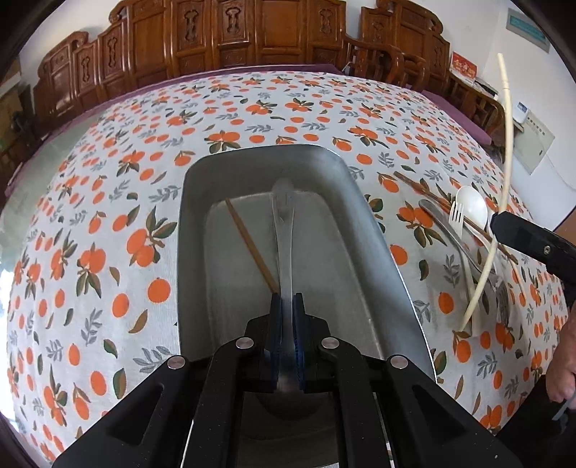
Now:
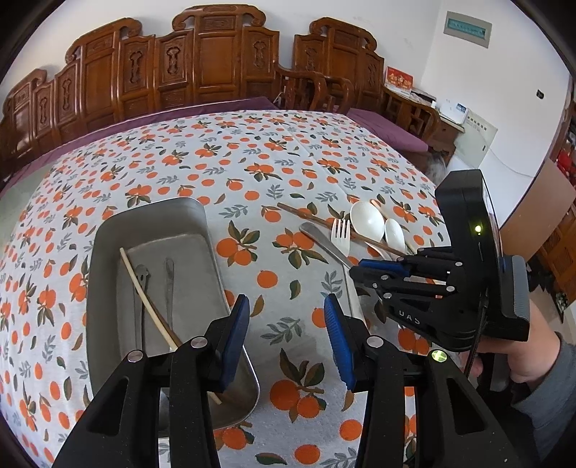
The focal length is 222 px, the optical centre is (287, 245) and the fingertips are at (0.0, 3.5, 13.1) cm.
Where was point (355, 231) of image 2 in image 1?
[464, 217]
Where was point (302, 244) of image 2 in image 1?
[424, 222]
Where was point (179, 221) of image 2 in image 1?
[297, 173]
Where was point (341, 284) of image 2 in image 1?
[458, 270]
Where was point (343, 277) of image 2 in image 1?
[460, 262]
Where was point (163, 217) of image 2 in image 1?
[280, 164]
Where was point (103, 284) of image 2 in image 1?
[192, 241]
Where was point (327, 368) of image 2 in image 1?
[448, 356]
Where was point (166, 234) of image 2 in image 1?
[274, 187]
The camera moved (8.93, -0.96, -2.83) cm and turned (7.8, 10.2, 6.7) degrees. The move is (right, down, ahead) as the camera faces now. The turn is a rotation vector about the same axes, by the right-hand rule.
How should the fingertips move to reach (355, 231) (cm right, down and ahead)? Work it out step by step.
Match in image 1: (464, 217)
Lens distortion: too large to triangulate
Estimated depth ≈ 27.3 cm
Right of the camera ≈ 8.6 cm
Down from the camera ≈ -1.7 cm
Offset = (right, down, depth) - fingertips = (8.6, -1.7, 27.3) - (0.0, 3.5, 13.1) = (8.6, -5.2, 14.2) cm
Would closing now pinch that exact spot? no
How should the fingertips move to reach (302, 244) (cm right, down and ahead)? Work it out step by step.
Match in image 1: (424, 222)
Lens distortion: too large to triangulate
Estimated depth ≈ 26.3 cm
Right of the camera = (x - centre x) · depth / focal length = (302 - 287) · 26.3 / 222 = 1.8 cm
Down from the camera = (y - centre y) · depth / focal length = (244 - 245) · 26.3 / 222 = -0.1 cm
Offset = (right, down, depth) - fingertips = (1.8, -0.1, 26.3) - (0.0, 3.5, 13.1) = (1.8, -3.6, 13.2) cm
Would closing now pinch that exact spot? no
